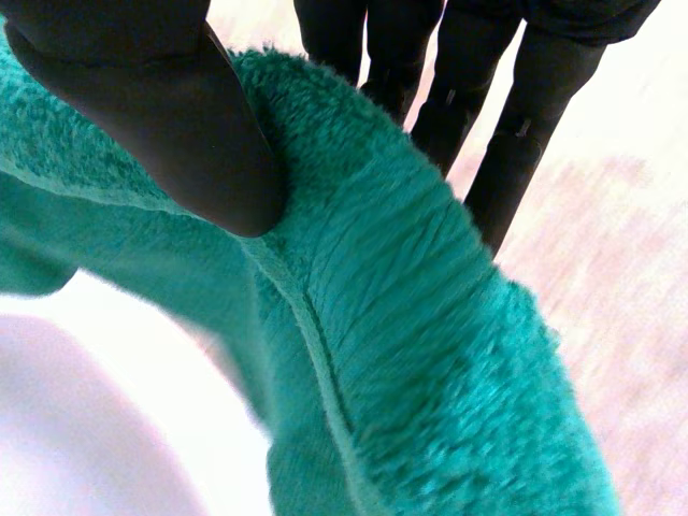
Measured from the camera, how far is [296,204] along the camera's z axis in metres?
0.092

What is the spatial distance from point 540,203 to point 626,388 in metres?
0.232

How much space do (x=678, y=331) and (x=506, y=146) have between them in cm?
48.0

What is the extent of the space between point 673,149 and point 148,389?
2.249 feet

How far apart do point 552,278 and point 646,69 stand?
0.272 meters

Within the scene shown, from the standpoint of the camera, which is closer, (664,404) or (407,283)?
(407,283)

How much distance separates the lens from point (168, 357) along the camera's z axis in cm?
57.9

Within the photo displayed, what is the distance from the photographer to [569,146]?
1.704 ft

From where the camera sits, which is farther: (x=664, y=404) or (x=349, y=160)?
(x=664, y=404)

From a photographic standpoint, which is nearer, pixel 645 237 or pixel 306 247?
pixel 306 247

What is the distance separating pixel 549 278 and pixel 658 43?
11.94 inches

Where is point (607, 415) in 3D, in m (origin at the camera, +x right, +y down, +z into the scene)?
(0.301, 0.181, 0.472)

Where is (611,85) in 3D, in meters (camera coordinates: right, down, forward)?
(0.329, -0.205, 0.508)

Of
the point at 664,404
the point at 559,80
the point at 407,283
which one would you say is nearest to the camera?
the point at 407,283

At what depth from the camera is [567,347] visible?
497 millimetres

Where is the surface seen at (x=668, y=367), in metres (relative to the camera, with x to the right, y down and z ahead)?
(0.361, 0.124, 0.461)

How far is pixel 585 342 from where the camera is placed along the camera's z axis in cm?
48.9

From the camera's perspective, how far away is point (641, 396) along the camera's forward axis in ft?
1.527

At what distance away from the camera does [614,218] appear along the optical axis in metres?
0.496

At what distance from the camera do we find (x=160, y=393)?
529mm

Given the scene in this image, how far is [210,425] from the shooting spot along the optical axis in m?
0.542

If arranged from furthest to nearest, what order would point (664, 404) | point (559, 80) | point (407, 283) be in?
point (664, 404) → point (559, 80) → point (407, 283)

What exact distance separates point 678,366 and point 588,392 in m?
0.096
